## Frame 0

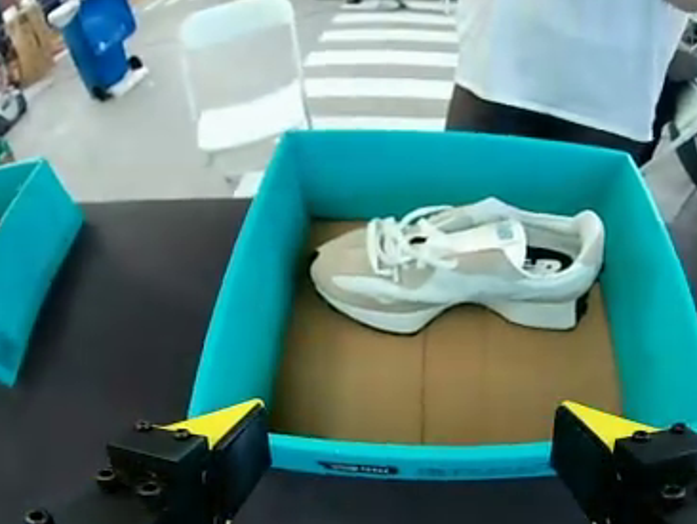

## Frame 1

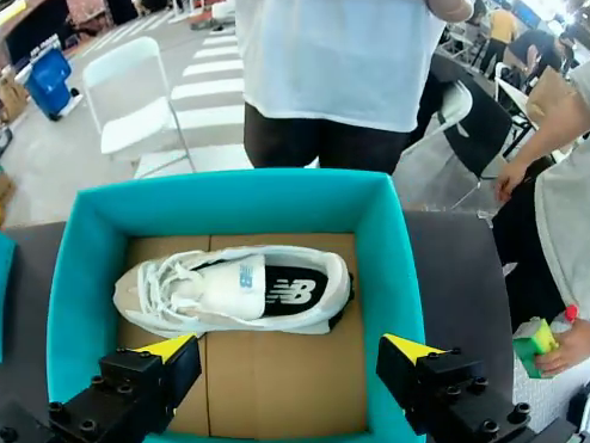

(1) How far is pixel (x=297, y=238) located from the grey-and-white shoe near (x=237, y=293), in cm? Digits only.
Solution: 15.4
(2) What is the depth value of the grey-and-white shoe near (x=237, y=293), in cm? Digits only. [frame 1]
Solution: 22.1
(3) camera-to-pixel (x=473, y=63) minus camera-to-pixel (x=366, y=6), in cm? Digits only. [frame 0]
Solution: -266.7
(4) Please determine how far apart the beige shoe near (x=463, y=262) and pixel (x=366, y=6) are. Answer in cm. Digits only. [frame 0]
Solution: 373.9
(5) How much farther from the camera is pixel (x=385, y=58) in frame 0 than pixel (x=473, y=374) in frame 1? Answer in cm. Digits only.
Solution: 241.8
